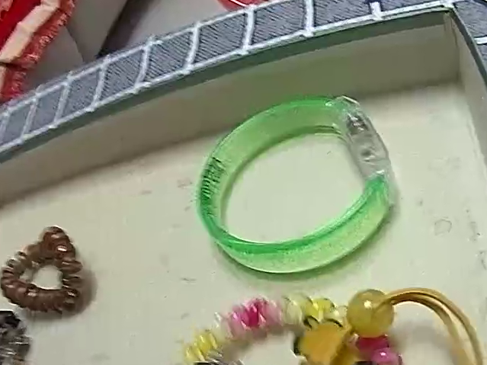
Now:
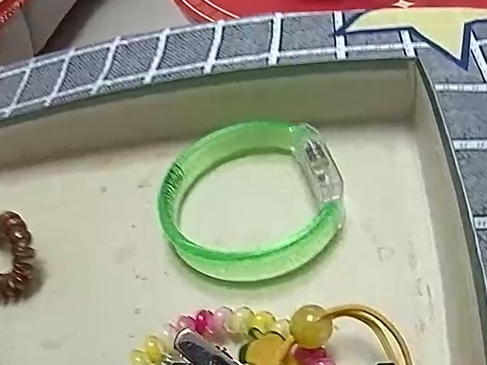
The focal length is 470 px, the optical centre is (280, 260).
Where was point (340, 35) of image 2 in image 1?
[374, 1]
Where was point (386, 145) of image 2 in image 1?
[434, 110]
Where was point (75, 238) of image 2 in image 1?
[121, 245]
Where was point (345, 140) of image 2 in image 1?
[389, 109]
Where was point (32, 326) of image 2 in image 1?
[84, 339]
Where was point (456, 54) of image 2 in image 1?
out of view
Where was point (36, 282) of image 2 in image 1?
[87, 295]
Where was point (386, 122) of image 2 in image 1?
[431, 85]
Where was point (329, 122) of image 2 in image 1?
[371, 92]
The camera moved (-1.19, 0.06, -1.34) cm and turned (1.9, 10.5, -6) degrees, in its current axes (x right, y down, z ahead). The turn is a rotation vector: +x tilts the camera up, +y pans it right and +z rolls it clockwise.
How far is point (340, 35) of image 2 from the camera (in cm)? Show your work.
Match in image 1: (374, 1)
Lens distortion: too large to triangulate
Depth ≈ 25.6 cm
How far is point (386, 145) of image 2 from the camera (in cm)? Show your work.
Match in image 1: (434, 110)
Lens distortion: too large to triangulate
Depth ≈ 19.7 cm
